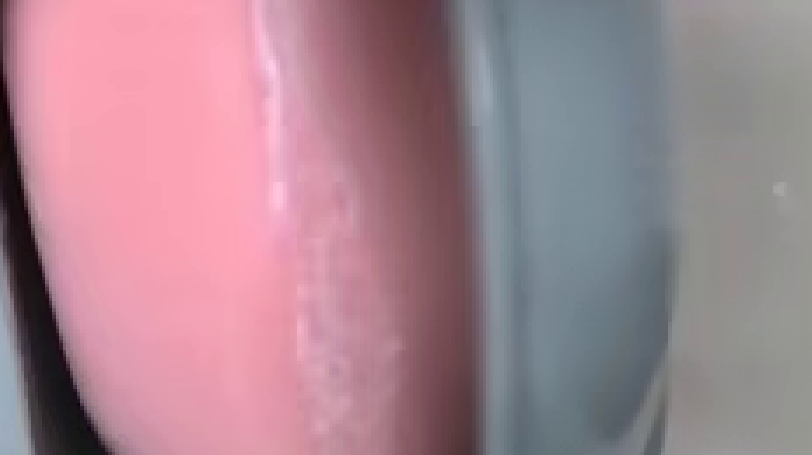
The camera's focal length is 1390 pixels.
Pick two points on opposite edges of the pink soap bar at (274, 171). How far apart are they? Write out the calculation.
Actual span ≈ 2.6 cm
Opposite edges: (32, 212), (460, 140)
Span in pixels = √((460 - 32)² + (212 - 140)²) = 434 px
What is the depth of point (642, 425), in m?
0.08
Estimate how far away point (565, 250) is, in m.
0.07
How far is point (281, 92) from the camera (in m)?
0.07
